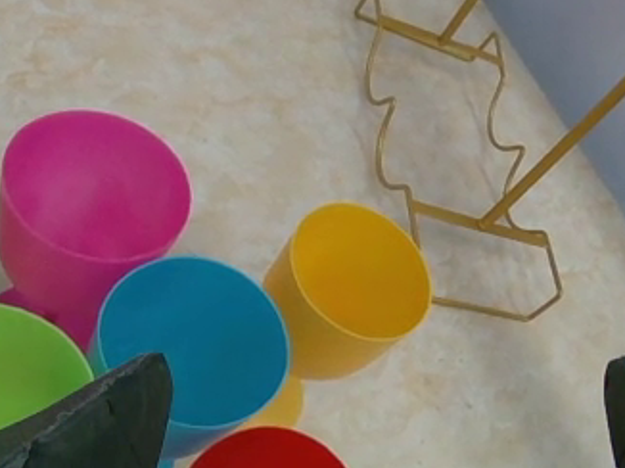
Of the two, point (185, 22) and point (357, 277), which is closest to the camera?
point (357, 277)
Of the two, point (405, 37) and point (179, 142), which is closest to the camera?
point (179, 142)
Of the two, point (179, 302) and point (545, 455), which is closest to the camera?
point (179, 302)
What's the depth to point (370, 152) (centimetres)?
about 69.9 cm
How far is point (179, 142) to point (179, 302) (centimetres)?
about 26.5 cm
